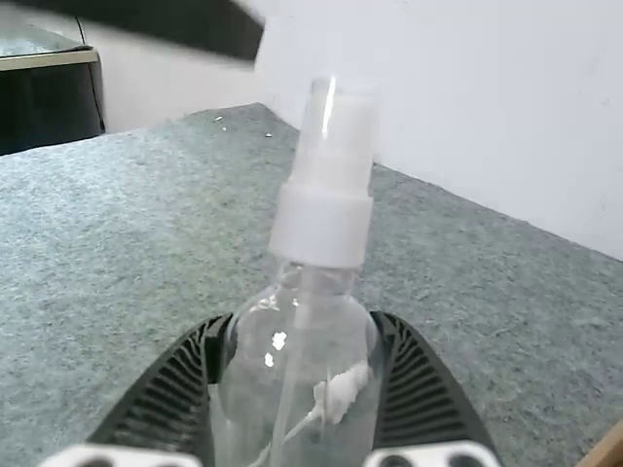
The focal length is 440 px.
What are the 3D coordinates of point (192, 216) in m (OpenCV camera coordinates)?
(-0.109, -0.015, 0.376)

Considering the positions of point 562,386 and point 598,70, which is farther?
point 598,70

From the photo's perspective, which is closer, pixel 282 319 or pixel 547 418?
pixel 282 319

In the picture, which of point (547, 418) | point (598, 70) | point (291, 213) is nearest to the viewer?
point (291, 213)

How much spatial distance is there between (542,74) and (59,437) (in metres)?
0.45

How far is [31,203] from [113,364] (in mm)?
209

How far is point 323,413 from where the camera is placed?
10.9cm

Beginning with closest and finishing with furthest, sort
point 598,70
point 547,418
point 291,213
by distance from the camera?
point 291,213
point 547,418
point 598,70

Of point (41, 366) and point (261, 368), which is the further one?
point (41, 366)

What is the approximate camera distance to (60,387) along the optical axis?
0.793 ft

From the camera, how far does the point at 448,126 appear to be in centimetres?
47.0

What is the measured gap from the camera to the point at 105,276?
31.2 cm

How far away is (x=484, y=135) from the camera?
45.0 centimetres

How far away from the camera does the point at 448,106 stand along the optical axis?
0.46 m

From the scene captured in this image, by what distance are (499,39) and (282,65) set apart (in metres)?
0.28

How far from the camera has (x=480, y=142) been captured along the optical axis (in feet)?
1.49

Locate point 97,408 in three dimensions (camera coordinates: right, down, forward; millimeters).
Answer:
(-117, 92, 233)

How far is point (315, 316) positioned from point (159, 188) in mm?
341

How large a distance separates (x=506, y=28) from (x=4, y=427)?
46.4 centimetres

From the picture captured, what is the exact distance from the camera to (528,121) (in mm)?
419

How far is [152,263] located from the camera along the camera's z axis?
1.069ft

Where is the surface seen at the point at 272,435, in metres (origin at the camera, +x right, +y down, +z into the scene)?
(-0.012, 0.051, 0.111)
